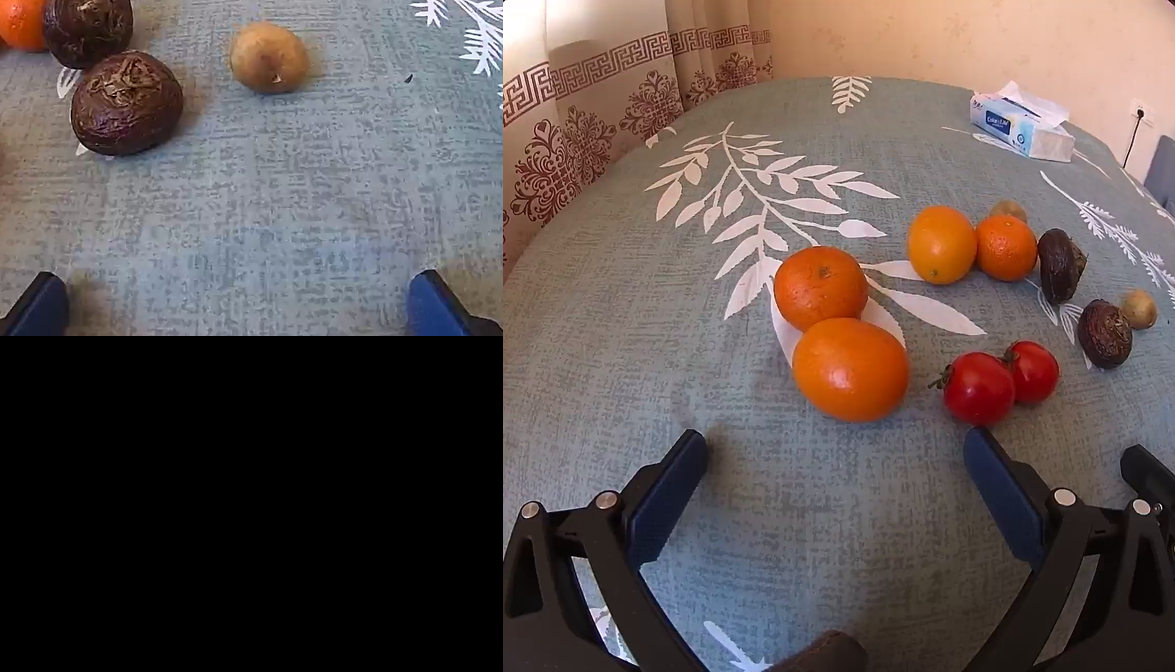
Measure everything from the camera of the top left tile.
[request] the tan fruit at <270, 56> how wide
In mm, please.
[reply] roughly 28mm
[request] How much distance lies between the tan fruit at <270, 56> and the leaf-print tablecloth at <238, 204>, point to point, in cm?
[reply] roughly 5.2cm
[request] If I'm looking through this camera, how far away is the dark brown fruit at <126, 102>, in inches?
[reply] roughly 5.2in
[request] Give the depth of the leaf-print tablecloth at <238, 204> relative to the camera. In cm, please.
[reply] roughly 12.6cm
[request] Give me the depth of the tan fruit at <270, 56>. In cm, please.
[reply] roughly 14.1cm
